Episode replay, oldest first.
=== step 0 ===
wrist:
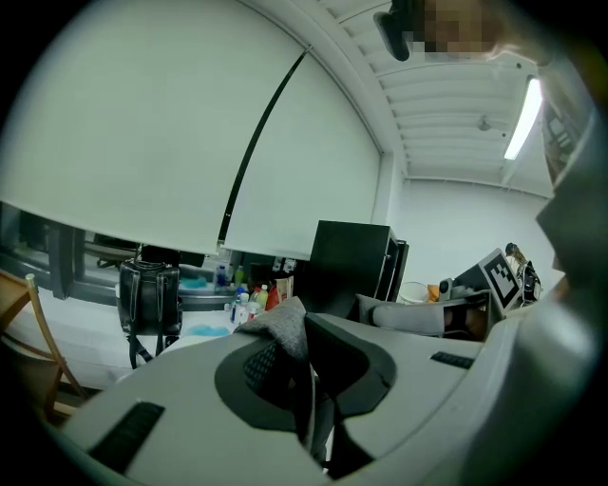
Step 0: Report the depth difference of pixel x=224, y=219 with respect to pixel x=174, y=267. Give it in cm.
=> ~16 cm.
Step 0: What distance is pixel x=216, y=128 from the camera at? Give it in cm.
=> ~48 cm.
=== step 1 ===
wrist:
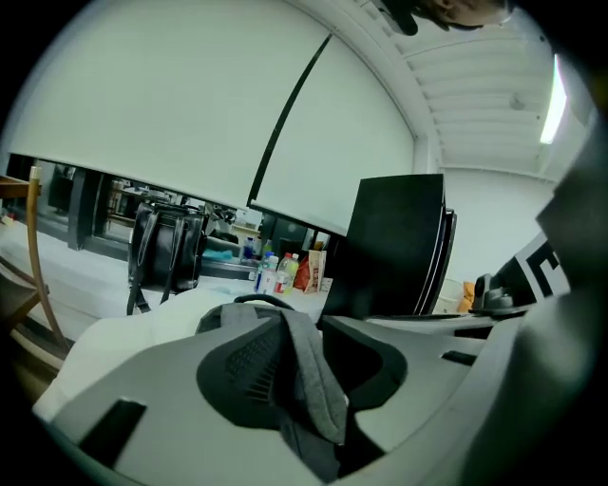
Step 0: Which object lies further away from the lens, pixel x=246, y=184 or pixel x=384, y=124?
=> Pixel x=384, y=124.
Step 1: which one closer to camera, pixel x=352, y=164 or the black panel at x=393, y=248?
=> The black panel at x=393, y=248.
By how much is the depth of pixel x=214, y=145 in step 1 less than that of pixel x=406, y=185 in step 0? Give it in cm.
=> 198 cm.
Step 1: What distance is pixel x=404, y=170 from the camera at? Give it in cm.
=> ~137 cm.
